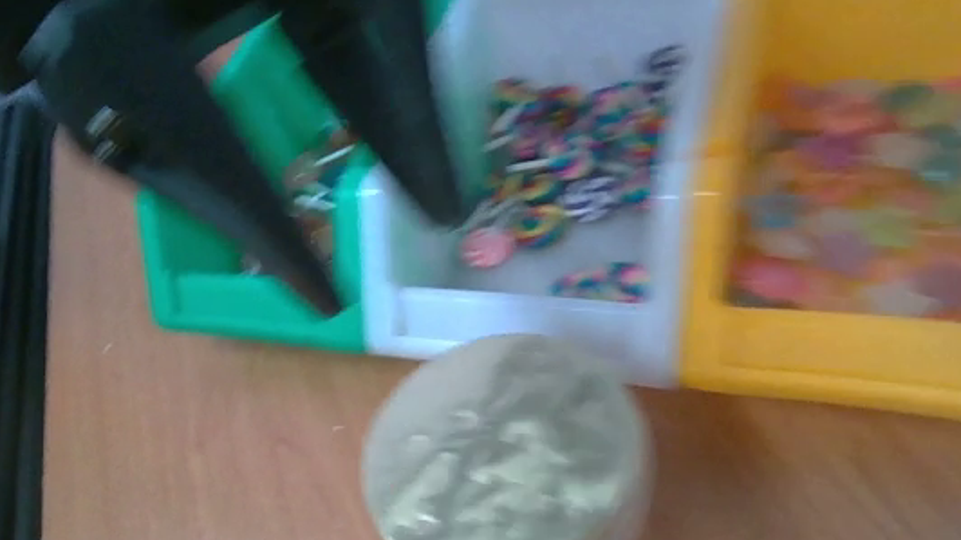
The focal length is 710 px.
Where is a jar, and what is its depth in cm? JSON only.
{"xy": [508, 454], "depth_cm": 20.4}
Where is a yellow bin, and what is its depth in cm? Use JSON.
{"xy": [830, 8], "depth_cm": 28.0}
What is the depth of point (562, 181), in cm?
33.7
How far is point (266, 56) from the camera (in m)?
0.381
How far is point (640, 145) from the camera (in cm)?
32.4
